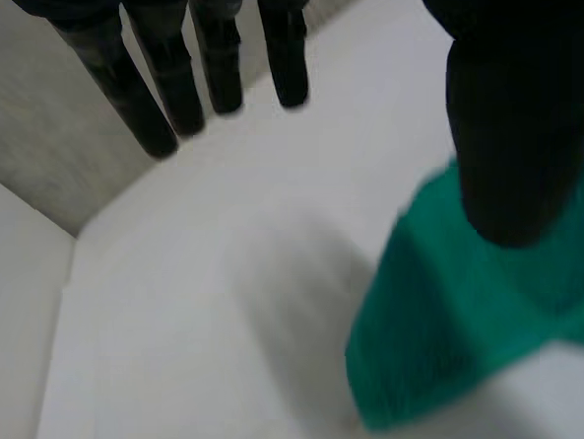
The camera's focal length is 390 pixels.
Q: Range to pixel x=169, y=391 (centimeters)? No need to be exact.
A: Approx. 30 centimetres.
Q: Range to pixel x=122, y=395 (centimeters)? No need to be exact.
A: Approx. 32 centimetres.
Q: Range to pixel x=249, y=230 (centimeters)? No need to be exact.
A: Approx. 38 centimetres.
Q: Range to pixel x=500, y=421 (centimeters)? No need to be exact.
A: Approx. 19 centimetres.
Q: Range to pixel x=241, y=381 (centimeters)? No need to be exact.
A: Approx. 27 centimetres.
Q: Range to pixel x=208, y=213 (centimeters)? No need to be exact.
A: Approx. 44 centimetres.
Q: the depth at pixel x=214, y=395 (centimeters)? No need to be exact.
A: Approx. 28 centimetres.
